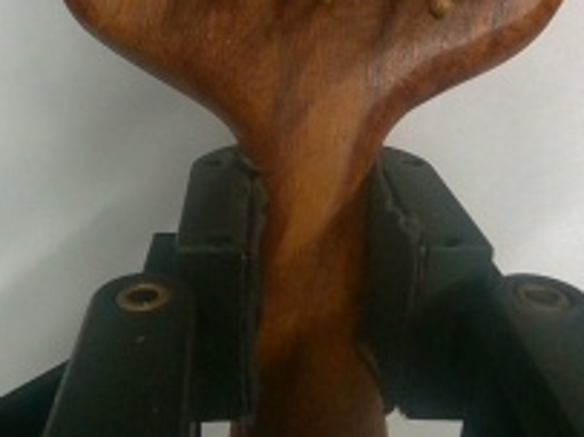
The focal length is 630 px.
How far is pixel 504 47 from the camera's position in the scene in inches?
3.40

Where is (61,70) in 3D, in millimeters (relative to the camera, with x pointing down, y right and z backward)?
(-44, -68, -177)

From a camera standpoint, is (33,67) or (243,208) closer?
(243,208)

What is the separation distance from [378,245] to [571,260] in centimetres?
11.0

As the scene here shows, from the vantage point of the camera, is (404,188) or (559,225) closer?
(404,188)

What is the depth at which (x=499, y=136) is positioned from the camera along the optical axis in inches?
7.13

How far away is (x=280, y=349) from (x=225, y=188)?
0.023m

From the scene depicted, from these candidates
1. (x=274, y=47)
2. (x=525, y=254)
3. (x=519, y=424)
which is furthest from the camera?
(x=525, y=254)

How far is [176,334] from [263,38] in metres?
0.041

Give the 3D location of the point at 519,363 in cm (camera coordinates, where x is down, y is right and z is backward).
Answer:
(1.4, 2.2, -6.3)

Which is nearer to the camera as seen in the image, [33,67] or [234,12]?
[234,12]

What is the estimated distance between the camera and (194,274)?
0.072 m

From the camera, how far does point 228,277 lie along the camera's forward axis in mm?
72

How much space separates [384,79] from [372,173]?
0.013 m

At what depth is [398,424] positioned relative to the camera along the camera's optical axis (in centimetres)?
16.2

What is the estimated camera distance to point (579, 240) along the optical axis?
17.6 cm

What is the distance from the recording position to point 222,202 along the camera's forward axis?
82mm

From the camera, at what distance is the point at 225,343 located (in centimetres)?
7.3

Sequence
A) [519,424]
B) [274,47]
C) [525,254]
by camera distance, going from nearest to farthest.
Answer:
1. [519,424]
2. [274,47]
3. [525,254]

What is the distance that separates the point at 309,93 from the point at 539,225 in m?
0.114

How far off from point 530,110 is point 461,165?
0.027 metres

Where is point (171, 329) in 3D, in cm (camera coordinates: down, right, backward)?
(1.1, -1.2, -6.4)

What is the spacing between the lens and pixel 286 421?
0.084 m
